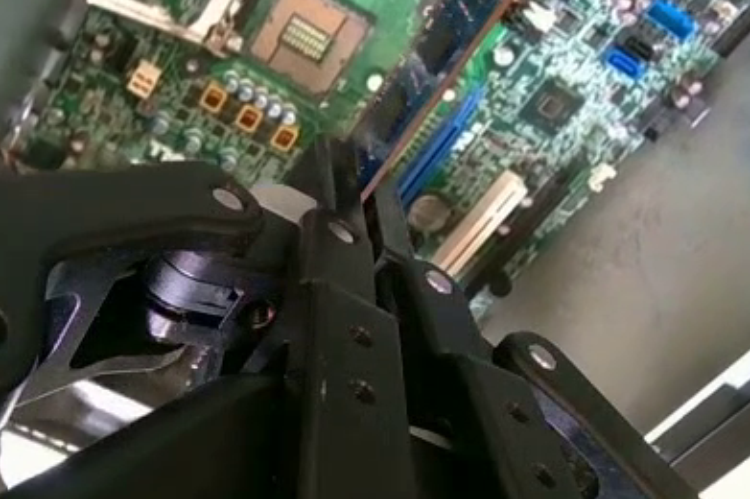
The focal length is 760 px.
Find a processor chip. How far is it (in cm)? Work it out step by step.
Position in the image: (307, 41)
Endpoints: (270, 12), (348, 62)
Apparent size = √((348 − 270)² + (62 − 12)²) = 93 px
Actual size ≈ 4.0 cm
Depth = focal length × actual size / apparent size = 760 × 4.0 / 93 = 32.7 cm
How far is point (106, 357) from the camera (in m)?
0.099
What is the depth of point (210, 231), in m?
0.103
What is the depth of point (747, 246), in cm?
27.4
